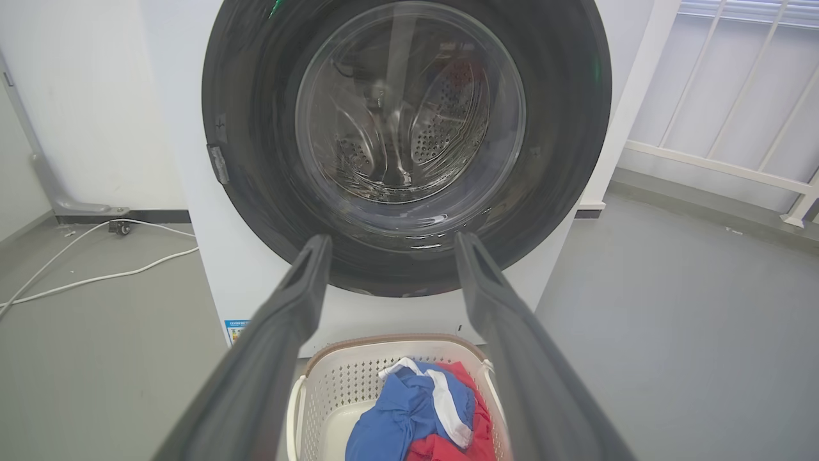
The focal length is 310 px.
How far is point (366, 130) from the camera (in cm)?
45.5
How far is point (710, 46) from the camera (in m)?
1.381
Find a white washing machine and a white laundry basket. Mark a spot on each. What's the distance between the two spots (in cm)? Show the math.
White washing machine: at (385, 123), depth ≈ 45.6 cm
White laundry basket: at (336, 391), depth ≈ 54.7 cm
Offset across the image ≈ 44.9 cm
Depth offset = 54.7 - 45.6 = 9.1 cm
Total distance = √(offset across the image² + depth offset²) = √(44.9² + 9.1²) = 45.8 cm
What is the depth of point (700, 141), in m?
1.548
